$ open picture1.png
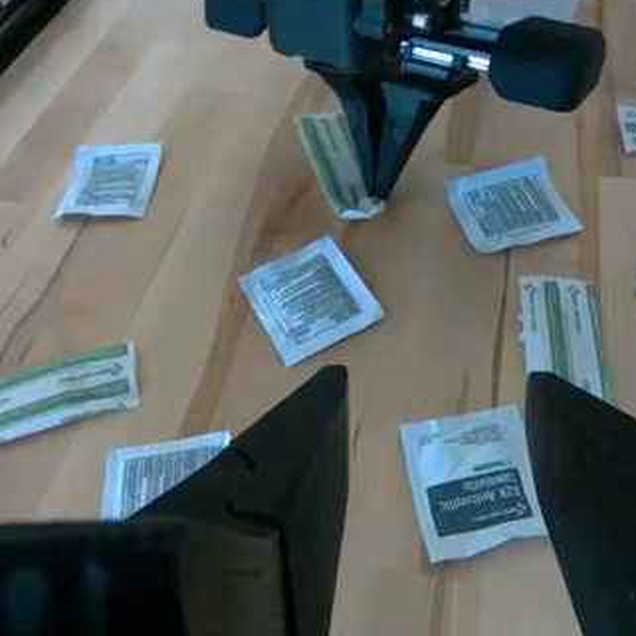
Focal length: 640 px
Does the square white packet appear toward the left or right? Right.
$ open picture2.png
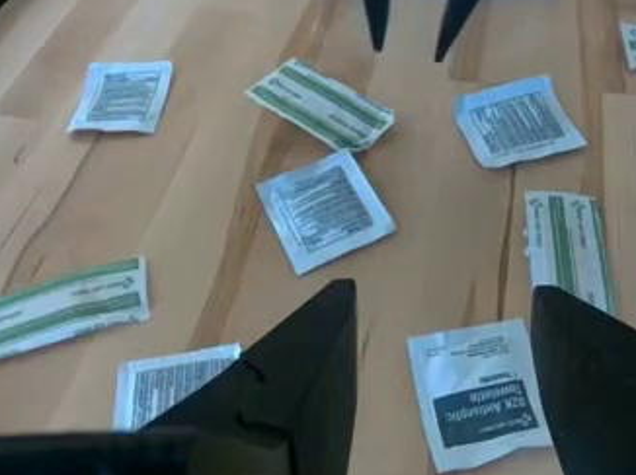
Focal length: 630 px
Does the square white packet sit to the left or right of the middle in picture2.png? Right.
